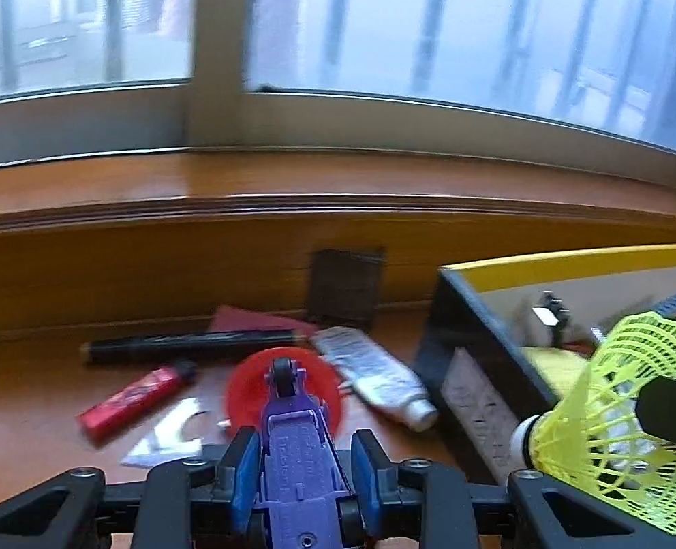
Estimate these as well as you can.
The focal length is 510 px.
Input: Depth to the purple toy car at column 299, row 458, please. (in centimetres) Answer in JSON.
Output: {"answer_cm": 12.5}
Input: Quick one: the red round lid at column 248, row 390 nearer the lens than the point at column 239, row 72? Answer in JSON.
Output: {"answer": true}
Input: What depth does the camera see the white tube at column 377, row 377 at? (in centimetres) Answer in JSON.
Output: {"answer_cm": 34.6}
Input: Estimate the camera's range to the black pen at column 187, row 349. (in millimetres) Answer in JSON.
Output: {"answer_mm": 335}
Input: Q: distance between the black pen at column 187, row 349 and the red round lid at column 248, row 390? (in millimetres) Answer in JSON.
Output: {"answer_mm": 67}
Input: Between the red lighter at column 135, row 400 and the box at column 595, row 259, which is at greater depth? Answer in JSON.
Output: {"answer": "box"}
